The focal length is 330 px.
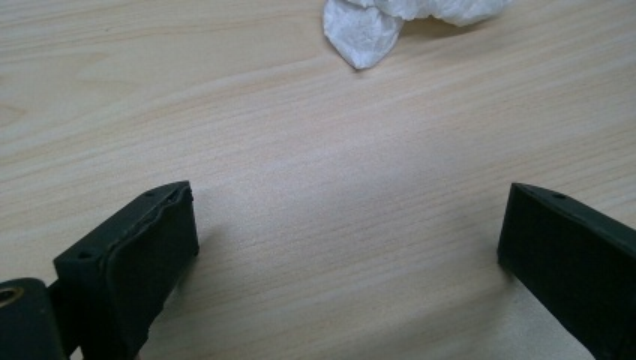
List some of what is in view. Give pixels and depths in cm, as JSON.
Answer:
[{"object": "tissue", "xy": [389, 23], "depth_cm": 12.9}]

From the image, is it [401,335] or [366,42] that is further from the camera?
[366,42]

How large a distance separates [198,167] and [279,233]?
3.6cm

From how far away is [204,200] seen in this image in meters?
0.105

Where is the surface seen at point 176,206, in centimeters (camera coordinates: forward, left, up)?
(7.7, 3.3, -0.6)

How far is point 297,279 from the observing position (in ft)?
0.308

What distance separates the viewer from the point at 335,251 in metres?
0.097

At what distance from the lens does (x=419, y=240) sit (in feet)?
0.321

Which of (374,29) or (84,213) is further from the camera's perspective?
(374,29)

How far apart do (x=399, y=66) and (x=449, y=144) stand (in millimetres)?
38

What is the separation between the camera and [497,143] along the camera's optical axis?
0.362 ft

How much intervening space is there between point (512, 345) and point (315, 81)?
0.341 feet

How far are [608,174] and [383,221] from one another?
0.075m

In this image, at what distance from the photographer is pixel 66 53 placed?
134 mm

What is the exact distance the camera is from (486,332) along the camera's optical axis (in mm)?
87

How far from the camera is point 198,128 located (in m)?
0.116

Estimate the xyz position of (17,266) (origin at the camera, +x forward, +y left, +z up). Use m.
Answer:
(0.098, 0.091, -0.026)
